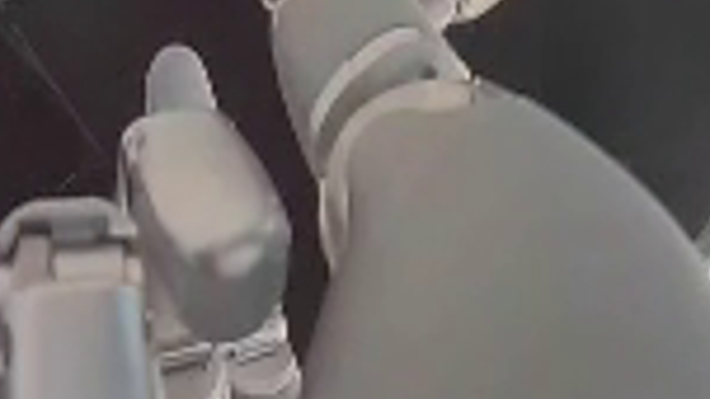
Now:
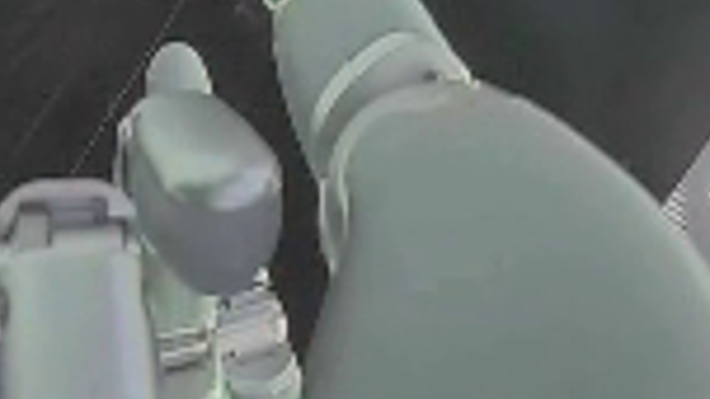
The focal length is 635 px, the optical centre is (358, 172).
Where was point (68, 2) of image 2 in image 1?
out of view
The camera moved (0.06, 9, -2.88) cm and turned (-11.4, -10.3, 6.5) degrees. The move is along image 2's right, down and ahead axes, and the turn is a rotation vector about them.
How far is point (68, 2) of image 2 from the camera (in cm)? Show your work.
Match in image 1: out of view, so can't triangulate
Depth by eye ≈ 76.4 cm
